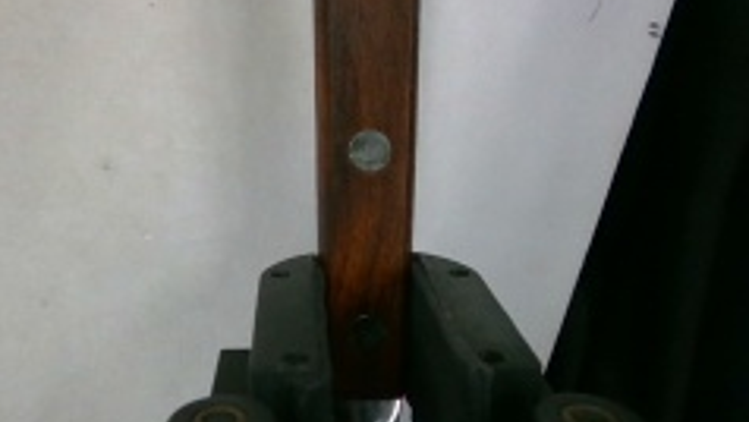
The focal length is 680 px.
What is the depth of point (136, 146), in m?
0.119
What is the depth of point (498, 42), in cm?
12.8
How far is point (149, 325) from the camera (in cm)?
11.9
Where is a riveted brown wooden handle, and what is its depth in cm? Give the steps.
Pixel: (360, 215)
Edges: (319, 141), (413, 141)
Size in pixels = 413 - 319 = 94 px
Actual size: about 1.1 cm
Distance from the camera = focal length * actual size / size in pixels = 680 * 1.1 / 94 = 8.0 cm
